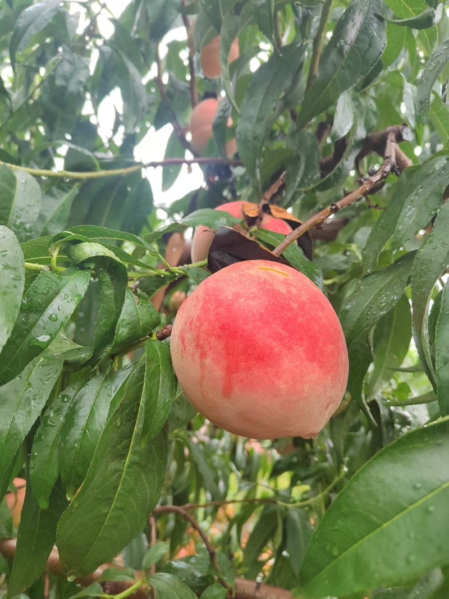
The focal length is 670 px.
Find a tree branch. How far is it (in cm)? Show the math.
Location: (360, 191)
Endpoints: (275, 255), (407, 136)
Span in pixels = √((407 - 275)² + (255 - 136)²) = 178 px
Actual span ≈ 9.2 cm
Distance = focal length × actual span / span in pixels = 670 × 9.2 / 178 = 34.6 cm
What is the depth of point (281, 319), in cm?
29.0
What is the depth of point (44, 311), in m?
0.281
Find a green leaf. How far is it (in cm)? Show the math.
Location: (114, 487)
Endpoints: (82, 573), (143, 363)
Span in pixels = √((143 - 82)² + (573 - 363)²) = 219 px
Actual span ≈ 9.9 cm
Distance = focal length × actual span / span in pixels = 670 × 9.9 / 219 = 30.3 cm
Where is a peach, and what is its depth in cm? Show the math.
Location: (260, 351)
Endpoints: (203, 282), (322, 426)
Span in pixels = √((322 - 203)² + (426 - 282)²) = 187 px
Actual span ≈ 8.2 cm
Distance = focal length × actual span / span in pixels = 670 × 8.2 / 187 = 29.4 cm
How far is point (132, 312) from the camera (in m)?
0.311
